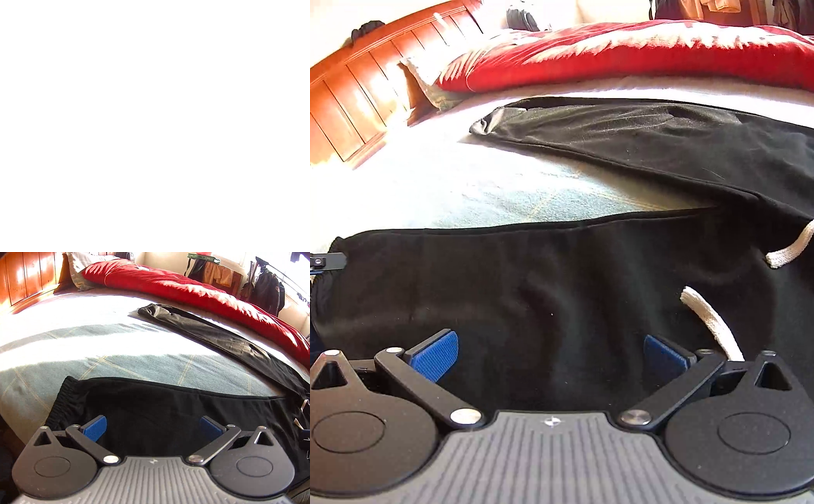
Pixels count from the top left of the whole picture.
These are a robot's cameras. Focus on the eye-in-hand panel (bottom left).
From where this photo was taken, how far away is the red cover at (174,285)?
a) 6.9 inches
b) 24.3 inches
c) 3.7 inches
d) 13.0 inches

b

If you measured from the camera, would the leg cuff at (59,405) or the big bed at (96,360) be closer?
a) the leg cuff
b) the big bed

a

Report the depth value at the spot at pixel (72,325).
a) 8.2 inches
b) 14.1 inches

b

Compute the depth of the spot at pixel (186,282) in camera coordinates.
a) 28.0 inches
b) 13.2 inches
c) 6.2 inches

a

